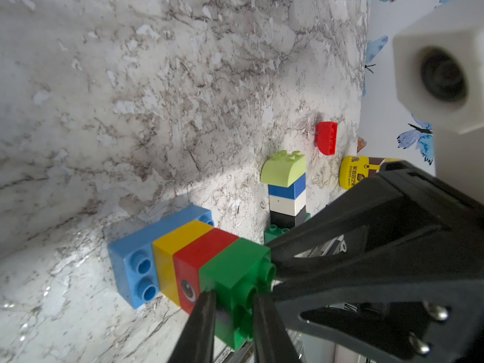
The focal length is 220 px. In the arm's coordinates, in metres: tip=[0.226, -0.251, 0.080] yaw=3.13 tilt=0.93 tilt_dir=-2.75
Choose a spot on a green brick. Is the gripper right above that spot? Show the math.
Green brick: pixel (239, 272)
Spot straight below the gripper: (193, 280)
Offset right in the image ≈ 0.003 m
Offset up in the image ≈ 0.012 m
Image right, in the arm's axes = (cos(yaw), sin(yaw)) = (cos(3.13), sin(3.13)) = (-1.000, 0.012)
Image up, in the arm's axes = (-sin(yaw), cos(yaw)) = (-0.012, -1.000)
Move = offset right × image right + offset up × image up = 0.003 × (-1.000, 0.012) + 0.012 × (-0.012, -1.000) = (-0.003, -0.012) m
Target = tip + move = (0.226, -0.251) + (-0.003, -0.012) = (0.223, -0.263) m
Length of the move = √((-0.003)² + (-0.012)²) = 0.012 m
Lined up (within 0.02 m)? 0.012 < 0.02, so yes
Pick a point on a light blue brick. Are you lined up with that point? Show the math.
Light blue brick: pixel (132, 249)
Spot straight below the gripper: (193, 280)
Offset right in the image ≈ -0.015 m
Offset up in the image ≈ 0.012 m
Image right, in the arm's axes = (cos(yaw), sin(yaw)) = (cos(3.13), sin(3.13)) = (-1.000, 0.012)
Image up, in the arm's axes = (-sin(yaw), cos(yaw)) = (-0.012, -1.000)
Move = offset right × image right + offset up × image up = -0.015 × (-1.000, 0.012) + 0.012 × (-0.012, -1.000) = (0.015, -0.012) m
Target = tip + move = (0.226, -0.251) + (0.015, -0.012) = (0.241, -0.263) m
Length of the move = √(0.015² + (-0.012)²) = 0.019 m
Lined up (within 0.02 m)? 0.019 < 0.02, so yes
